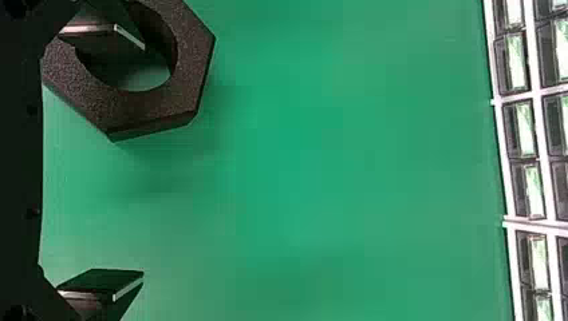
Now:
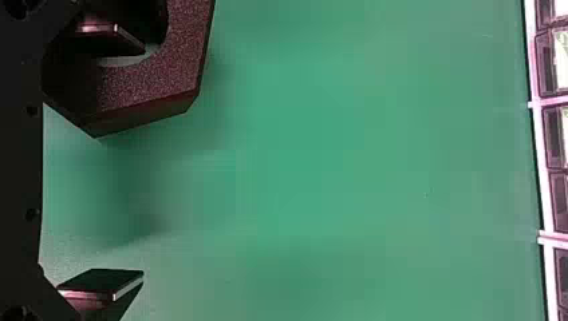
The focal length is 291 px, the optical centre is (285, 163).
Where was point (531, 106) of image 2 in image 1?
[493, 103]
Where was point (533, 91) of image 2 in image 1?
[495, 90]
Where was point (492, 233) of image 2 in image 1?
[459, 218]
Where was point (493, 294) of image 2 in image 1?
[461, 273]
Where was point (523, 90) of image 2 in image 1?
[485, 88]
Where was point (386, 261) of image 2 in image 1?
[360, 243]
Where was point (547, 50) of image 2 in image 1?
[504, 53]
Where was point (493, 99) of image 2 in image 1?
[458, 98]
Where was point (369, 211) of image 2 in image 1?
[343, 199]
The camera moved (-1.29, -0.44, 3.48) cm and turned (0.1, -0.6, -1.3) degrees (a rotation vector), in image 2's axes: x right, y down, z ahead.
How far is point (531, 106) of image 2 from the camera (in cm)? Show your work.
Same point in image 1: (493, 103)
Lens distortion: small
Corrected for the turn = (493, 103) rotated by (-0.1, 0.6, 1.3) degrees = (499, 108)
Parallax in x = 499 − 531 = -32 px
Pixels from centre = 499 − 285 = 214 px
Depth = (focal length × move right − pixels from centre × move ahead) / parallax = (291 × (-1.29) − 214 × 3.48) / (-32) = (-375.39 − 744.72) / (-32) = -1120.11 / (-32) = 35.0 cm
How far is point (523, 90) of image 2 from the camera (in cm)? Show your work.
Same point in image 1: (485, 88)
Lens distortion: small
Corrected for the turn = (485, 88) rotated by (-0.1, 0.6, 1.3) degrees = (491, 93)
Parallax in x = 491 − 523 = -32 px
Pixels from centre = 491 − 285 = 206 px
Depth = (focal length × move right − pixels from centre × move ahead) / parallax = (291 × (-1.29) − 206 × 3.48) / (-32) = (-375.39 − 716.88) / (-32) = -1092.27 / (-32) = 34.1 cm
